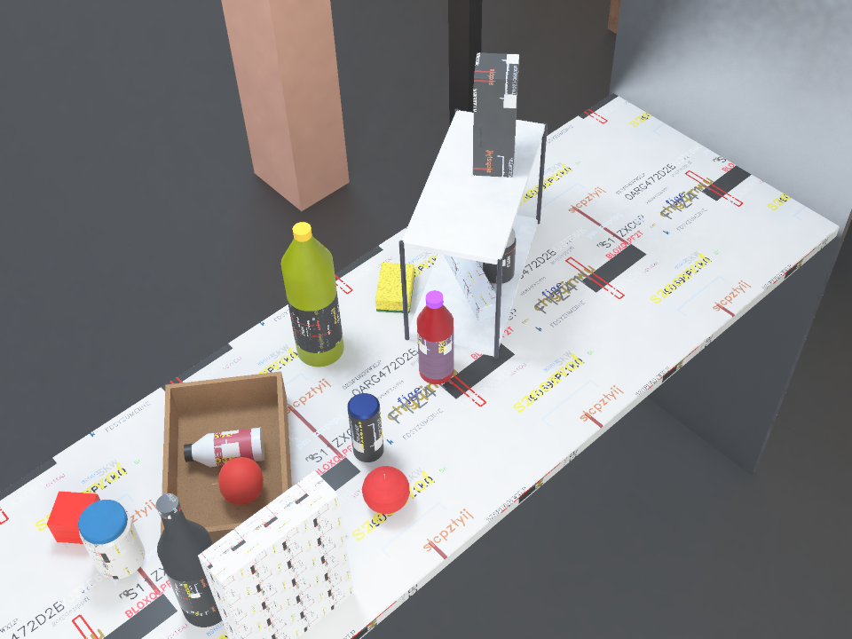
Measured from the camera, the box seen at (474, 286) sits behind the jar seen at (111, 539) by 0.41m.
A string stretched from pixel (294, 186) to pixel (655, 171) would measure 1.52m.
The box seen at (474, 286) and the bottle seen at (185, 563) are 0.79m apart.
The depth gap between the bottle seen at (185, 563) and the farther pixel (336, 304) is 0.39m.
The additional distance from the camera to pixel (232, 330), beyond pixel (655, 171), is 0.94m.
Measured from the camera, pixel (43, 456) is 2.97m away.
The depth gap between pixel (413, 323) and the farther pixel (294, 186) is 1.48m.
